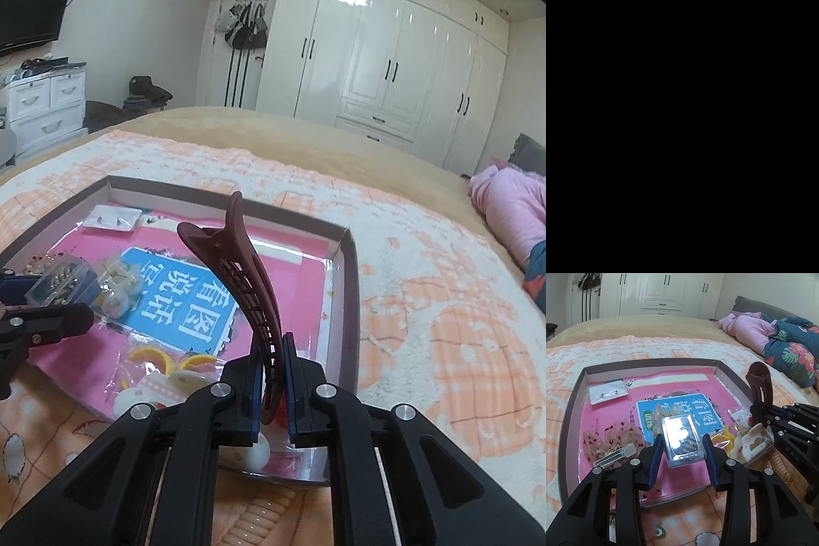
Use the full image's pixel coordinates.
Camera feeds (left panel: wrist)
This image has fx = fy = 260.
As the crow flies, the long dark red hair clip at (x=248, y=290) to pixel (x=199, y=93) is 139.9 in.
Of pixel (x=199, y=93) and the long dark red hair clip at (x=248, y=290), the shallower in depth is the long dark red hair clip at (x=248, y=290).
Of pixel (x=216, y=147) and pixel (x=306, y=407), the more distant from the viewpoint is pixel (x=216, y=147).
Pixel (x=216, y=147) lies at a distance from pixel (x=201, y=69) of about 120.0 in.
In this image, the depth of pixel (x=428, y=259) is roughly 12.0 in.
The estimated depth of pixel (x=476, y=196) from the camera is 28.1 in.
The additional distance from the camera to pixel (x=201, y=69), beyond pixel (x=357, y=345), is 88.6 in.
